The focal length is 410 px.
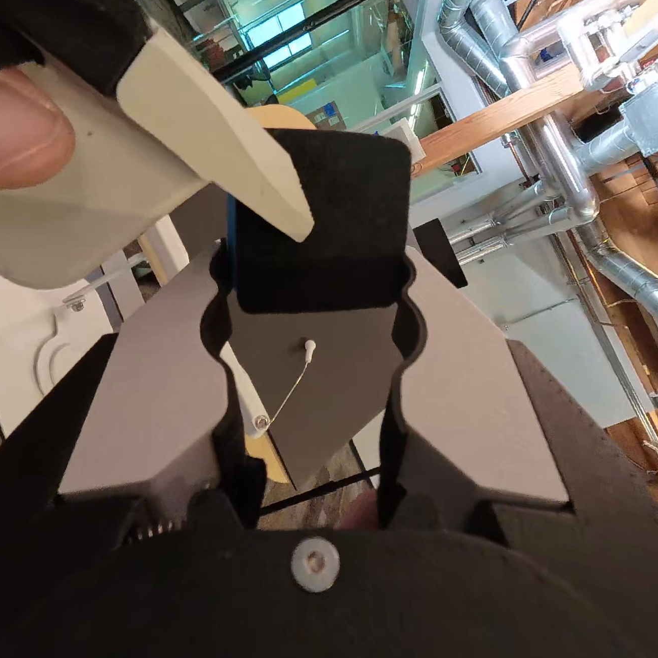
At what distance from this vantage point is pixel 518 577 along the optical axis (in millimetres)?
54

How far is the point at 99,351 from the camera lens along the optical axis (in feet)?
0.278

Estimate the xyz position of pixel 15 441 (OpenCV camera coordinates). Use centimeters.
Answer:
(-5.3, 1.8, 6.8)

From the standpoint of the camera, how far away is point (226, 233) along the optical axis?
350 mm

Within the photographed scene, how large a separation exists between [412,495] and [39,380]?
0.393 m

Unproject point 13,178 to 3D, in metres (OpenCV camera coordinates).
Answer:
(-0.056, -0.027, 0.067)

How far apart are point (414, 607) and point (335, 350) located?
0.364 meters

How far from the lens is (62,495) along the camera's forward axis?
6.2cm

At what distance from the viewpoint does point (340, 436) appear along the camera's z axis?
16.06 inches

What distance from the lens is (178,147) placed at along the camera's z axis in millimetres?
75

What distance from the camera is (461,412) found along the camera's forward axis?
0.254 ft

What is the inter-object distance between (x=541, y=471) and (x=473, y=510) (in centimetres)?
1.3

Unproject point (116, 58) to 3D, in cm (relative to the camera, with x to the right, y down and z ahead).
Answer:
(-3.6, -4.6, 6.2)

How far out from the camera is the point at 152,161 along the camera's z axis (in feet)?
0.258

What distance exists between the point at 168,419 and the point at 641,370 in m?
4.310

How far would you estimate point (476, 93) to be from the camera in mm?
3620
